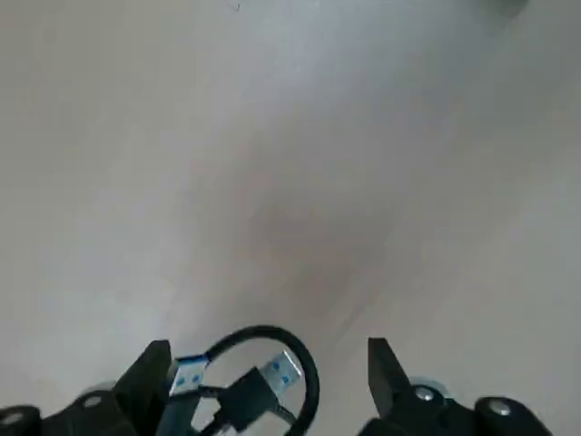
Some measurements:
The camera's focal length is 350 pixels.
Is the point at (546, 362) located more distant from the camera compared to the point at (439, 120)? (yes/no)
Yes.
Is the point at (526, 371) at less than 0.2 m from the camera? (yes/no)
No.
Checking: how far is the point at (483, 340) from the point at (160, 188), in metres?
Around 0.355 m.
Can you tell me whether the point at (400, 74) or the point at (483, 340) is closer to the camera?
The point at (400, 74).
